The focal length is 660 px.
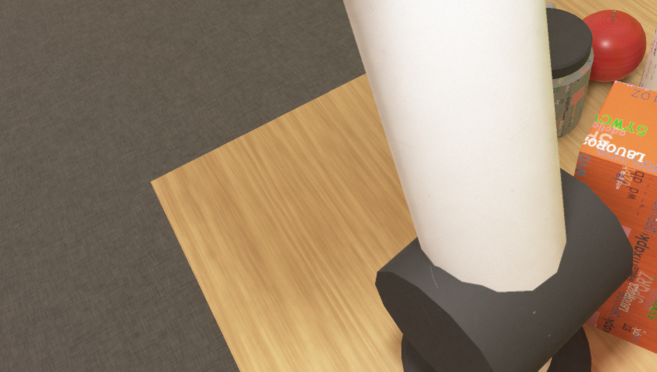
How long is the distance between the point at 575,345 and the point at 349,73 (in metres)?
1.298

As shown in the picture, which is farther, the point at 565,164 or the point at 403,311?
the point at 565,164

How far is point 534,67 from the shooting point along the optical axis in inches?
10.50

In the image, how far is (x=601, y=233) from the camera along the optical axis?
366 millimetres

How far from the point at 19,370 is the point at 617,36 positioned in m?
1.257

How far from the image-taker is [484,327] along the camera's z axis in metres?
0.340

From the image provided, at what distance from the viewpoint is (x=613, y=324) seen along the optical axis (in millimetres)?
499

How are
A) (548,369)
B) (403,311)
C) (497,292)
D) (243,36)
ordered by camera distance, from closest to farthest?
(497,292) < (403,311) < (548,369) < (243,36)

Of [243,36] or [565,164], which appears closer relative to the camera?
[565,164]

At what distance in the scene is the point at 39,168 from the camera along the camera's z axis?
5.497ft

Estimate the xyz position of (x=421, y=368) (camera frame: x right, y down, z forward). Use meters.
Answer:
(0.067, 0.133, 0.484)

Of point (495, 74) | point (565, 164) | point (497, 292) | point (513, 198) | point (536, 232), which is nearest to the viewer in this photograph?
point (495, 74)

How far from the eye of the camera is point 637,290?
0.450m

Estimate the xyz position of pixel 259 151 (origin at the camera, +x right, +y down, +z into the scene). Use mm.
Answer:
(-70, -35, 683)

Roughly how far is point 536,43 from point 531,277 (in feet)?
0.434

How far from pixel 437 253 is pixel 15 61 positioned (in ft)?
6.313

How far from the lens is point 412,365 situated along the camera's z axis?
0.487 meters

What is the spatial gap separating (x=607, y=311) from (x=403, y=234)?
0.594ft

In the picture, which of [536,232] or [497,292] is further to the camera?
[497,292]

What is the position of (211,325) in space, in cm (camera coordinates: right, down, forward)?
(-23.4, 28.0, 133.3)

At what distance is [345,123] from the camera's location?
2.254 ft

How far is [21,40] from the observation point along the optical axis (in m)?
2.014

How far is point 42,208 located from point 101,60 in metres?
0.515
